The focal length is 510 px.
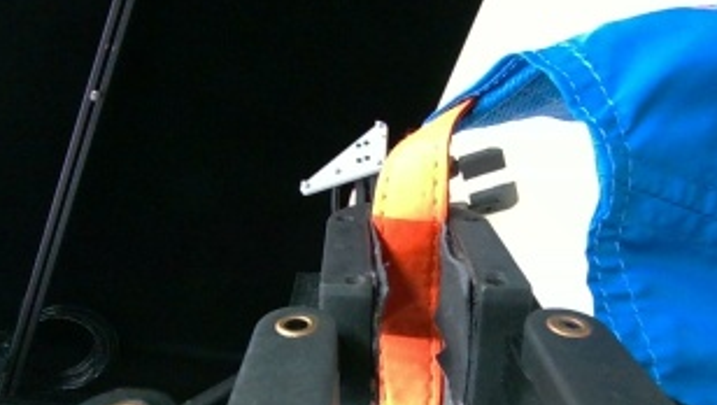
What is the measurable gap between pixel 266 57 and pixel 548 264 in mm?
918

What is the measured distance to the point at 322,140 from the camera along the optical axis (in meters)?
1.268

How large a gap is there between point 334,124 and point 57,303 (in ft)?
2.637

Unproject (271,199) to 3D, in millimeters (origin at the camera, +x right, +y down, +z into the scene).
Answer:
(-221, -9, 1284)

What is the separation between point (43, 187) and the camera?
3.654ft

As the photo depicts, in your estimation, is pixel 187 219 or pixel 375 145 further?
pixel 187 219

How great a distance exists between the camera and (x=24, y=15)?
100.3 centimetres

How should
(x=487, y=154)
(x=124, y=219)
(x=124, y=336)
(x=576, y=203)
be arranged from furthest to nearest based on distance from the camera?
(x=124, y=336)
(x=124, y=219)
(x=487, y=154)
(x=576, y=203)

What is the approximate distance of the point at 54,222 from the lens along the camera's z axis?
3.660 ft

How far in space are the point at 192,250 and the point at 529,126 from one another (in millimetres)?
1002

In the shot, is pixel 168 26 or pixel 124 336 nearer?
pixel 168 26

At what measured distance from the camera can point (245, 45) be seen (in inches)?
44.97

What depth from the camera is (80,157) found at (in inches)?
43.05

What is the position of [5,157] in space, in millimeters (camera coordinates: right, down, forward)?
(-751, -97, 1075)

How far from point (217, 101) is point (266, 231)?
1.155ft

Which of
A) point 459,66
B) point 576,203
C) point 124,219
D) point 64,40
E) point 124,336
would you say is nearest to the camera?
point 576,203

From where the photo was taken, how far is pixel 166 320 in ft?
4.345

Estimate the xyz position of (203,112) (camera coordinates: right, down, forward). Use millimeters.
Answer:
(-355, -205, 1166)

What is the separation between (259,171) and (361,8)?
456 mm

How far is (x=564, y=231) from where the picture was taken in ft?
1.346

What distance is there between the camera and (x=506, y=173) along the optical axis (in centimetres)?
49.1

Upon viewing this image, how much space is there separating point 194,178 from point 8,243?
1.419 ft

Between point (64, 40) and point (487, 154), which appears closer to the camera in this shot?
point (487, 154)
